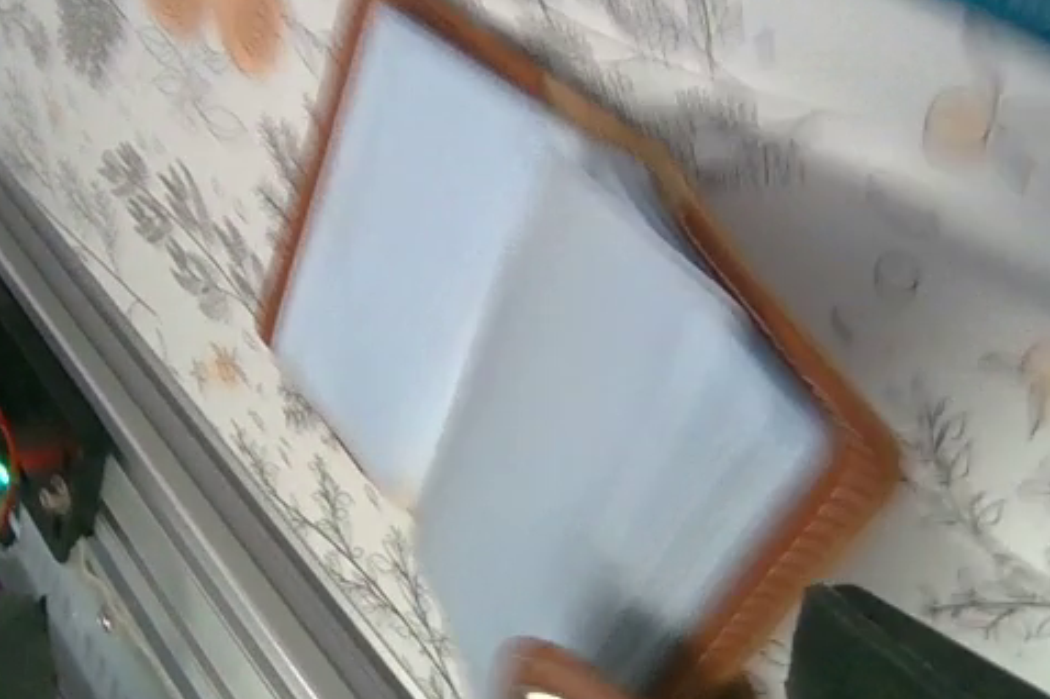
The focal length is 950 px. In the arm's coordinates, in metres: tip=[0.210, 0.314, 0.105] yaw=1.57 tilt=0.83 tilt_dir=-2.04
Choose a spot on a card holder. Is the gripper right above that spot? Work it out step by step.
Card holder: pixel (855, 478)
Where the gripper would land: (692, 520)
Offset right in the picture ≈ 0.020 m
Offset up in the picture ≈ 0.010 m
Picture right, in the arm's axes = (cos(yaw), sin(yaw)) = (cos(1.57), sin(1.57)) = (0.001, 1.000)
Picture up, in the arm's axes = (-sin(yaw), cos(yaw)) = (-1.000, 0.001)
Move = offset right · picture right + offset up · picture up = 0.020 · (0.001, 1.000) + 0.010 · (-1.000, 0.001) = (-0.010, 0.020) m
Target = tip + move = (0.210, 0.314) + (-0.010, 0.020) = (0.200, 0.334) m
Distance to move = √((-0.010)² + 0.020²) = 0.022 m
Lined up (within 0.02 m)? 0.022 ≥ 0.02, so no
